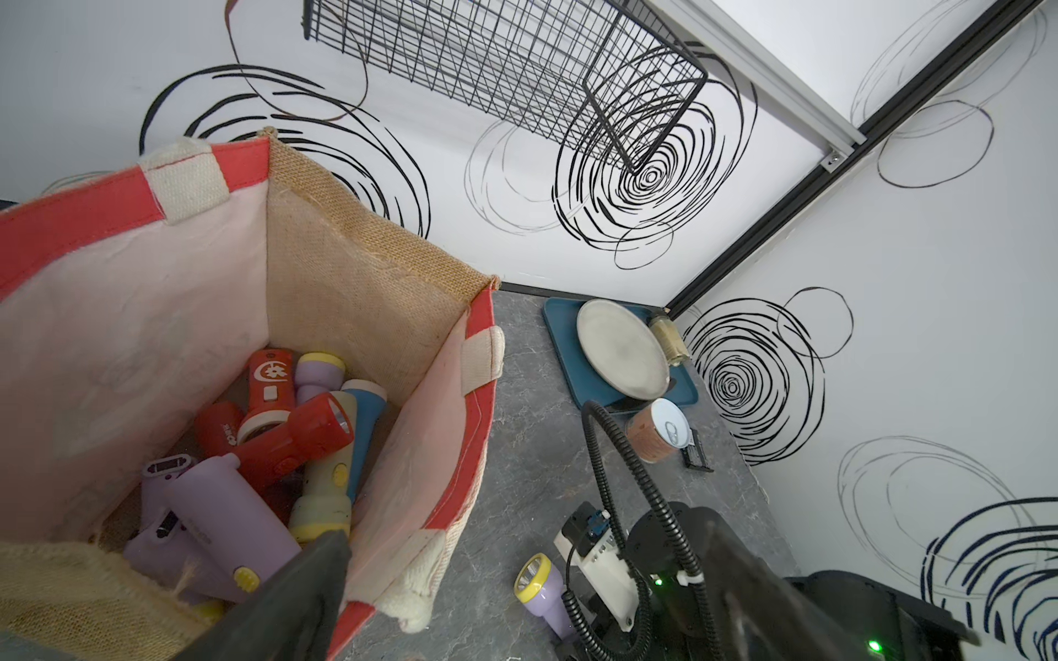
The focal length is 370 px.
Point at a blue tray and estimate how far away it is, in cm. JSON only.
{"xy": [586, 382], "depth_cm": 60.3}
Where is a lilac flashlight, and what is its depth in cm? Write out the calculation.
Position in the image: (538, 584)
Edges: (533, 614), (564, 587)
Size in the image = √((564 - 533)² + (614 - 587)²) = 41 px
Actual size ≈ 3.9 cm
Depth = focal length × actual size / size in the image = 370 × 3.9 / 41 = 35.2 cm
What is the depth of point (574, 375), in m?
0.60
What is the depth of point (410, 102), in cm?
42.9
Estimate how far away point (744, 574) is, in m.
0.08
